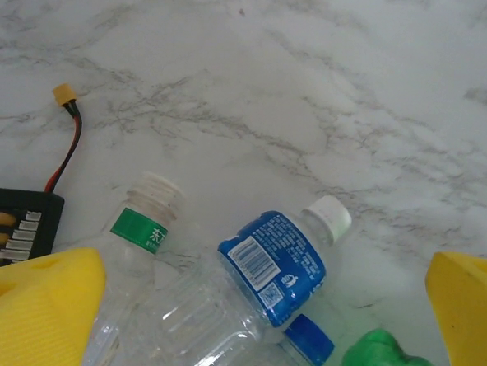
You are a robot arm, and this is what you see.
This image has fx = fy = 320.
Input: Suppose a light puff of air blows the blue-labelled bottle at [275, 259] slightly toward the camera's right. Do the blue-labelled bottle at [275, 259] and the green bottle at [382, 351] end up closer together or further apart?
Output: closer together
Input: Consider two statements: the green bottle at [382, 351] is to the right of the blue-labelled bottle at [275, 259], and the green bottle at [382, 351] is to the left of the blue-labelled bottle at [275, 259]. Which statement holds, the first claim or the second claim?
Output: the first claim
